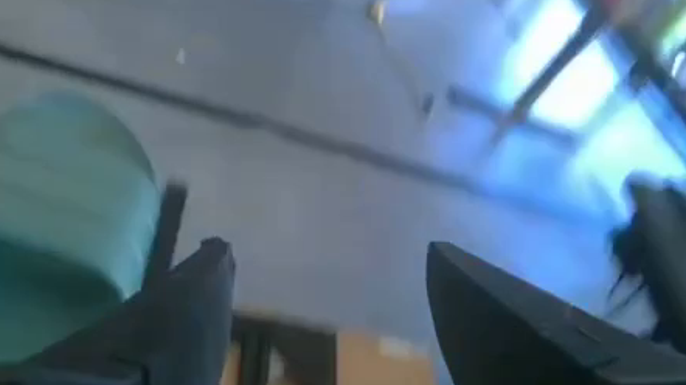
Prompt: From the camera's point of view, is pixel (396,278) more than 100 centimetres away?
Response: yes

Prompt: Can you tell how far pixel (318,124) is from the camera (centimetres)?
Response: The depth is 242.1 centimetres.

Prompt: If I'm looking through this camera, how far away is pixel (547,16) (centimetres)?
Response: It's 404.0 centimetres away.

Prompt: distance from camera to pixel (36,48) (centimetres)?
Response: The depth is 194.2 centimetres.

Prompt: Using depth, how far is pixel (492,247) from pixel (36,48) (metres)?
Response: The distance is about 2.175 metres.

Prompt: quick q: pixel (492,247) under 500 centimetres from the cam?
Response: yes

